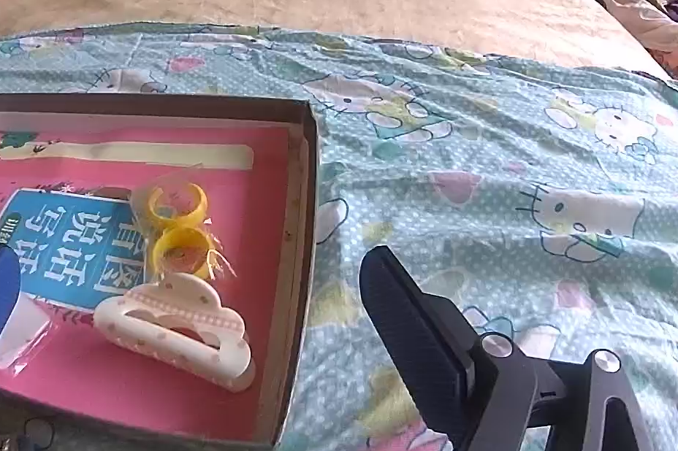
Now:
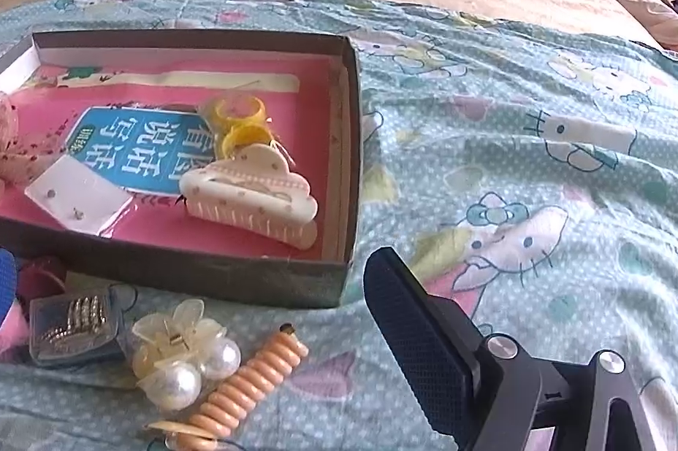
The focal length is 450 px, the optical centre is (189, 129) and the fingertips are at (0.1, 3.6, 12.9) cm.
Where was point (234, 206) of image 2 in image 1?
[155, 347]
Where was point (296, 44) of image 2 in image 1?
[251, 111]
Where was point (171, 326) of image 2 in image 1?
out of view
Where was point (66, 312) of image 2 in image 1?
out of view
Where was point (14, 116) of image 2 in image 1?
out of view
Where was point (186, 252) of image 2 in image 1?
[94, 417]
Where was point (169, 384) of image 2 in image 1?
out of view
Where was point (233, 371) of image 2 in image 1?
out of view
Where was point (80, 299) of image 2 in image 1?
out of view
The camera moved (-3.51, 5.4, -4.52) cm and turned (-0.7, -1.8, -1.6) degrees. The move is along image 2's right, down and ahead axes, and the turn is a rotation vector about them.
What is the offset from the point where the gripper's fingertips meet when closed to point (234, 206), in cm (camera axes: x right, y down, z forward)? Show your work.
In image 1: (155, 347)
Lens distortion: too large to triangulate
Depth by eye ≈ 22.6 cm
Right of the camera = (x − centre x) × depth / focal length = (234 − 189) × 22.6 / 450 = 2.3 cm
Down from the camera = (y − centre y) × depth / focal length = (206 − 129) × 22.6 / 450 = 3.9 cm
From the fingertips = (right, down, depth) − fingertips = (2.3, 3.9, 22.6) − (0.1, 3.6, 12.9) = (2.2, 0.3, 9.7) cm
Between the fingers? no
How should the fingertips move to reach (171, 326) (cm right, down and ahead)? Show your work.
In image 1: out of view, so can't triangulate
Depth by eye ≈ 17.3 cm
Right of the camera ≈ -0.7 cm
Down from the camera ≈ 8.2 cm
From the fingertips = (right, down, depth) − fingertips = (-0.7, 8.2, 17.3) − (0.1, 3.6, 12.9) = (-0.8, 4.6, 4.4) cm
Between the fingers? no
